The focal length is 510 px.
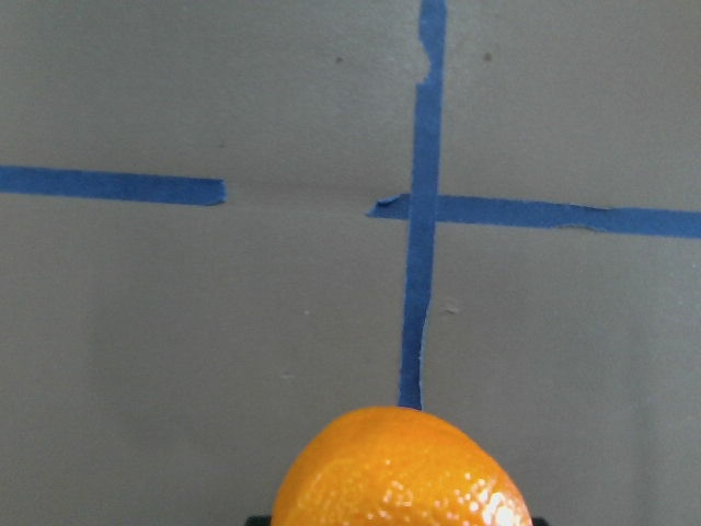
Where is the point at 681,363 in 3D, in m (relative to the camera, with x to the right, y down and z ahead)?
(0.131, 0.041, 0.201)

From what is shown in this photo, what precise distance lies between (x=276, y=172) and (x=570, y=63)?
128mm

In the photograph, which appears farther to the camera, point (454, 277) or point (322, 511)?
point (454, 277)

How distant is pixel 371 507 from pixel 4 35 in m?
0.228

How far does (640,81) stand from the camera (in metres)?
0.207

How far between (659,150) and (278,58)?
0.523 feet

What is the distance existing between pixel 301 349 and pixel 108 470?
0.290 feet

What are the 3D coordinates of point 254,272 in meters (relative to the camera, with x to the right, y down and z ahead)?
(-0.039, 0.004, 0.201)

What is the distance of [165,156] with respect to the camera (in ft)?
0.668

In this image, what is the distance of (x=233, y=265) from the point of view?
7.94 inches

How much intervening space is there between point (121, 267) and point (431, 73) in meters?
0.147

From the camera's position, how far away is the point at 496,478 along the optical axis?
0.443ft

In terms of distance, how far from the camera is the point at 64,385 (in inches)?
7.83

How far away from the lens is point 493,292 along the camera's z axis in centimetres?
20.2

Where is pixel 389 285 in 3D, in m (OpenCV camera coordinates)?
(0.015, 0.010, 0.201)

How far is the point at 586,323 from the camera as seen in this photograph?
20.1cm

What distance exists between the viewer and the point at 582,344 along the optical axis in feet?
0.659

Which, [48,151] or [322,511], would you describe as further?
[48,151]

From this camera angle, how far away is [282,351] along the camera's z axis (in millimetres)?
200

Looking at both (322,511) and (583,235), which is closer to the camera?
(322,511)

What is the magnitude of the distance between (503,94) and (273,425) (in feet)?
0.529
